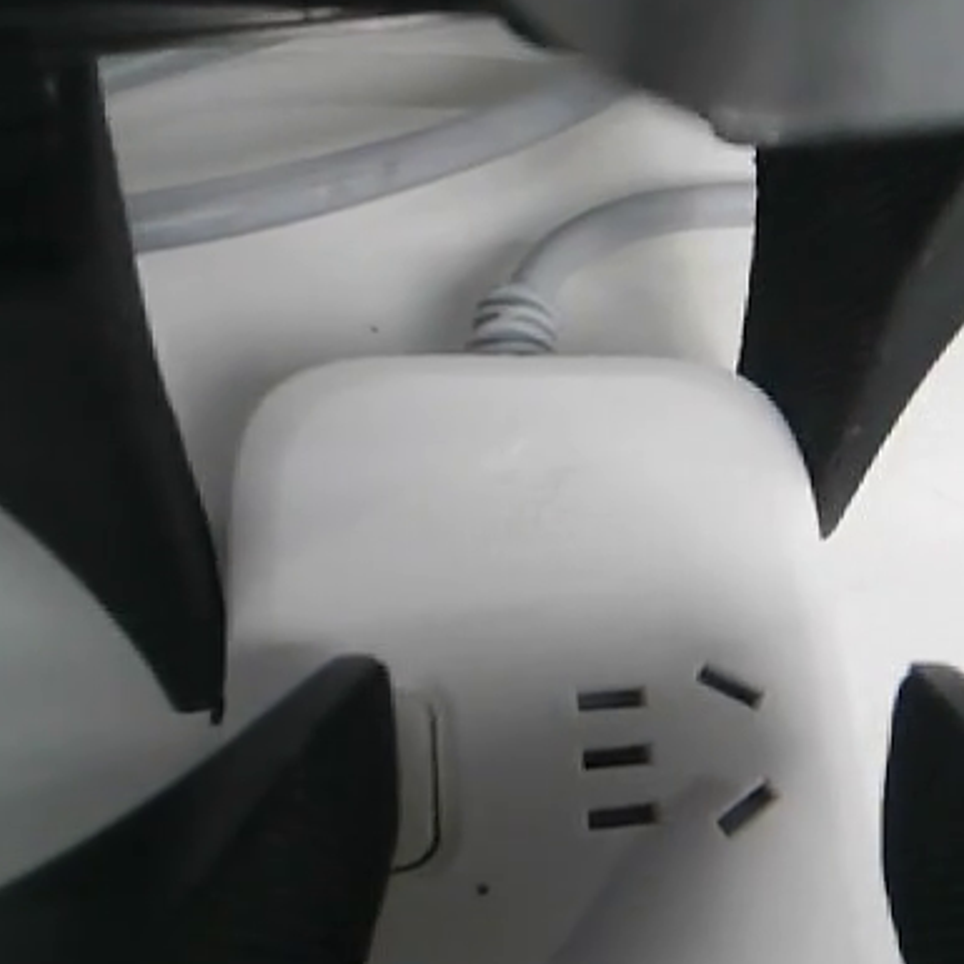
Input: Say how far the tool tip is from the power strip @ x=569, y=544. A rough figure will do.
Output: 0.03 m, roughly.
